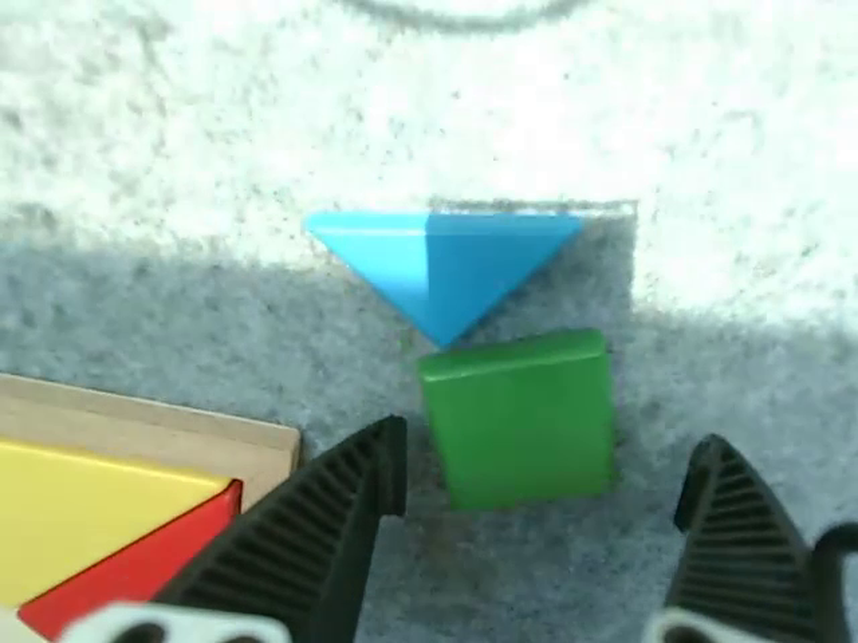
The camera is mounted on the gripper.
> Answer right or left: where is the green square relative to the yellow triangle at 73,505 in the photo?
right
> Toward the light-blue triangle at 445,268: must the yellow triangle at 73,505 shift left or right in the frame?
right
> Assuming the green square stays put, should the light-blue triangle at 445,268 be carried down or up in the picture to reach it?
down
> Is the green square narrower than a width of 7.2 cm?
yes
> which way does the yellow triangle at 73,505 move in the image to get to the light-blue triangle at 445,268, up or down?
up
